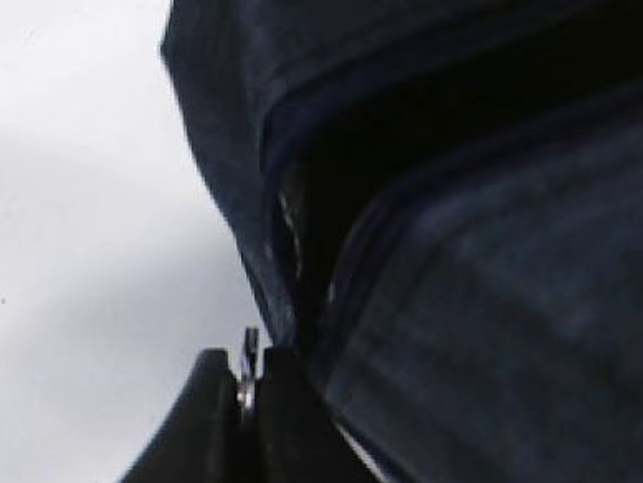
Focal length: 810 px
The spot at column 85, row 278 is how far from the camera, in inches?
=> 11.5in
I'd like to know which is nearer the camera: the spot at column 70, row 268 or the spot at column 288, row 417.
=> the spot at column 288, row 417
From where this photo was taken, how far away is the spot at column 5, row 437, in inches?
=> 10.7in
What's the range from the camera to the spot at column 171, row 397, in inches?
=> 10.6in
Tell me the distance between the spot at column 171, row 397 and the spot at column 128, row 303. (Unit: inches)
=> 1.5in
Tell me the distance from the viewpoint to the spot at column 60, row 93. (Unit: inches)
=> 12.9in
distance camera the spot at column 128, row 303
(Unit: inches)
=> 11.2in
